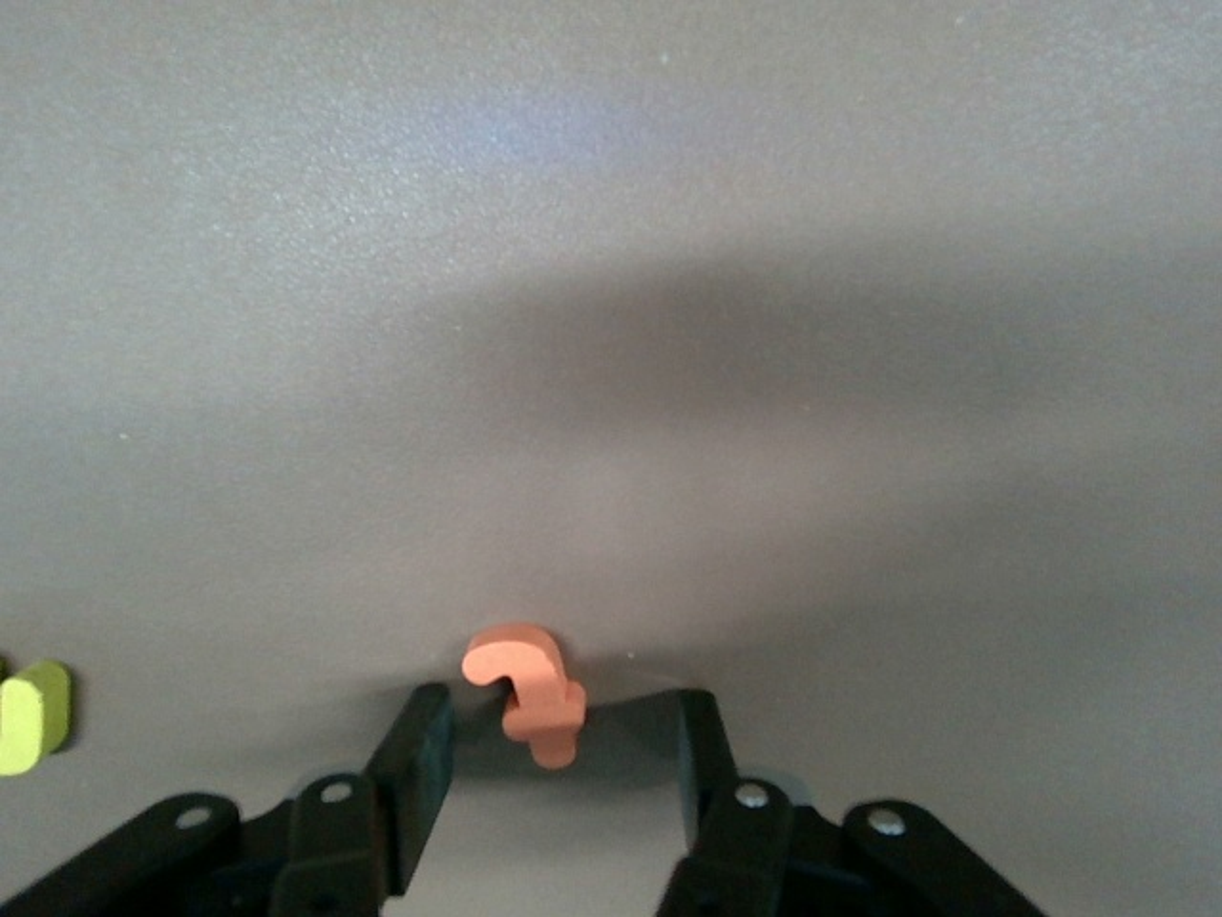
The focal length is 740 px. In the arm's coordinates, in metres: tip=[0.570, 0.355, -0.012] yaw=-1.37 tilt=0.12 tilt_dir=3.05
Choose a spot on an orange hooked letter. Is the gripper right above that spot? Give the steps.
Orange hooked letter: pixel (531, 690)
Where the gripper would land: (567, 730)
Gap right in the image ≈ -0.005 m
Gap up in the image ≈ 0.018 m
Image right, in the arm's axes = (cos(yaw), sin(yaw)) = (cos(-1.37), sin(-1.37)) = (0.199, -0.980)
Image up, in the arm's axes = (-sin(yaw), cos(yaw)) = (0.980, 0.199)
Move = gap right × image right + gap up × image up = -0.005 × (0.199, -0.980) + 0.018 × (0.980, 0.199) = (0.017, 0.008) m
Target = tip + move = (0.570, 0.355) + (0.017, 0.008) = (0.587, 0.363) m
Length of the move = √(0.017² + 0.008²) = 0.019 m
Lined up (within 0.02 m)? 0.019 < 0.02, so yes
